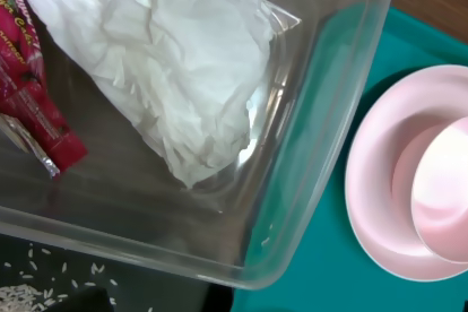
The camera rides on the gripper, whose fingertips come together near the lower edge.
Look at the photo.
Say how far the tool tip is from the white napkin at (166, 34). ~18.2 cm
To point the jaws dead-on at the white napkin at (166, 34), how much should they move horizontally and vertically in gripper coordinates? left 7.2 cm; up 5.3 cm
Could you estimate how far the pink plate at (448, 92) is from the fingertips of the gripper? ~28.2 cm
